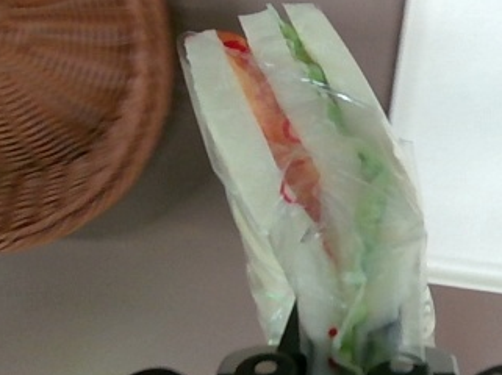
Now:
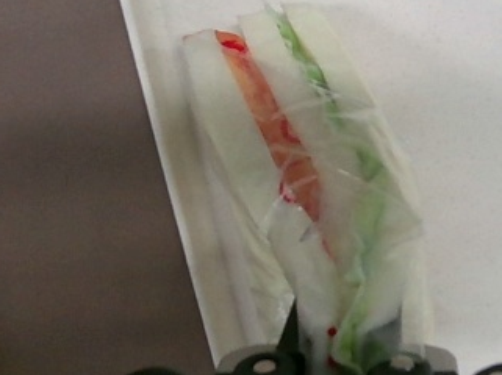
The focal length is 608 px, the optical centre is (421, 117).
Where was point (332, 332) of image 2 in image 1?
moved
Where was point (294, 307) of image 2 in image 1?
on the gripper
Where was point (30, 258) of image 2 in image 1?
hidden
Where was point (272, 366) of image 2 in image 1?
on the gripper
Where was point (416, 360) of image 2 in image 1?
on the gripper
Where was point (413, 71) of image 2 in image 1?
out of view
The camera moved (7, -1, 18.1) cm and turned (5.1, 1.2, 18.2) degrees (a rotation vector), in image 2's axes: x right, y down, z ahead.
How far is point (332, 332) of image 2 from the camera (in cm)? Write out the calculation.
In image 1: it moved, so can't triangulate
Depth ≈ 12.9 cm
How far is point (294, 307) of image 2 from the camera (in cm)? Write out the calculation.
In image 1: it moves with the camera, so can't triangulate
Depth ≈ 14.0 cm
